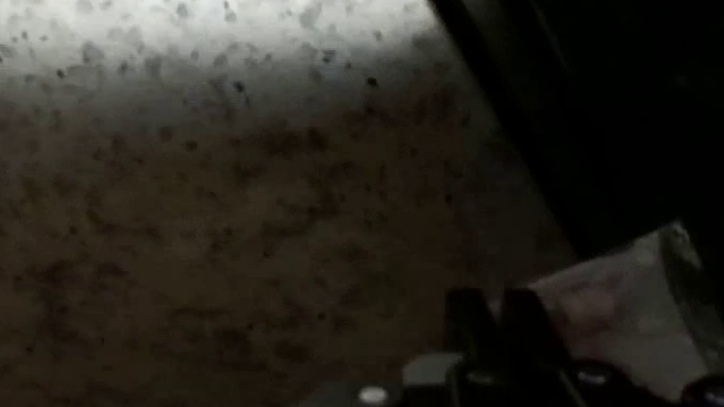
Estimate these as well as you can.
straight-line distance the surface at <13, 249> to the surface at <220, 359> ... 6.2 centimetres
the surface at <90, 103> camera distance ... 18.8 centimetres
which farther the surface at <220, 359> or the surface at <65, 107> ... The surface at <220, 359>
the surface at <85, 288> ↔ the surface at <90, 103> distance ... 4.9 centimetres
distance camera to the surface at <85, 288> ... 20.3 centimetres
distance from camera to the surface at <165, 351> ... 21.3 centimetres
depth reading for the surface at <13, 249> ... 19.6 centimetres
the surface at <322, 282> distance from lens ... 21.5 centimetres
